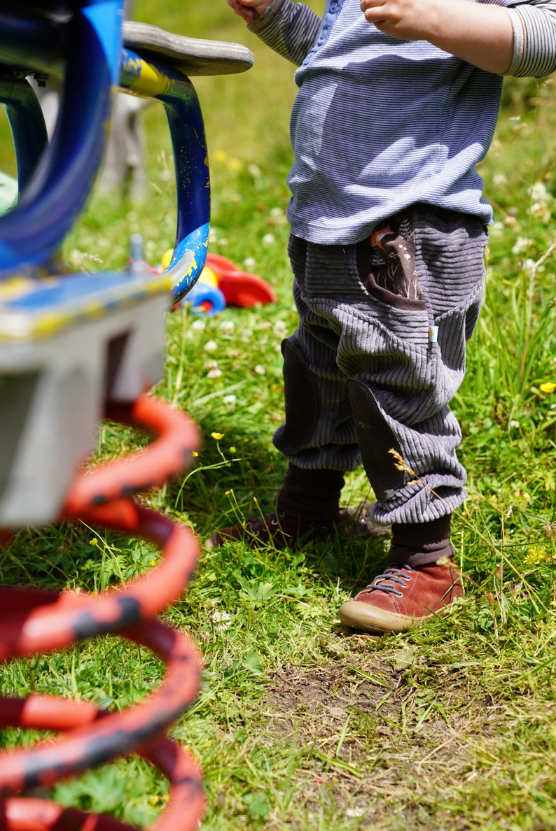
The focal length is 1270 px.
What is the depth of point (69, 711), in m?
1.064
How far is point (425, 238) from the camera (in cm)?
127.9
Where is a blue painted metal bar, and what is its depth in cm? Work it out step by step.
Location: (185, 161)
Edges: (160, 64), (195, 281)
Size in pixels = √((195 − 160)² + (281 − 64)²) = 220 px
Real size ≈ 20.8 cm
Depth = focal length × real size ÷ size in pixels = 1270 × 20.8 ÷ 220 = 120.1 cm
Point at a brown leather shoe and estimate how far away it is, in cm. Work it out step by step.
Location: (272, 531)
Edges: (208, 538), (336, 526)
Size in pixels = √((336 − 208)² + (538 − 526)²) = 129 px
Real size ≈ 15.2 cm
Depth = focal length × real size ÷ size in pixels = 1270 × 15.2 ÷ 129 = 149.6 cm
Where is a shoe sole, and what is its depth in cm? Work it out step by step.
Location: (379, 618)
Edges: (338, 615), (447, 610)
Size in pixels = √((447 − 338)² + (615 − 610)²) = 109 px
Real size ≈ 11.3 cm
Depth = focal length × real size ÷ size in pixels = 1270 × 11.3 ÷ 109 = 131.7 cm
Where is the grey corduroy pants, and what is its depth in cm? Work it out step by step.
Location: (385, 357)
Edges: (375, 520), (400, 215)
Size in pixels = √((400 − 375)² + (520 − 215)²) = 306 px
Real size ≈ 32.0 cm
Depth = focal length × real size ÷ size in pixels = 1270 × 32.0 ÷ 306 = 132.8 cm
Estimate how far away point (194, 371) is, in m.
1.821
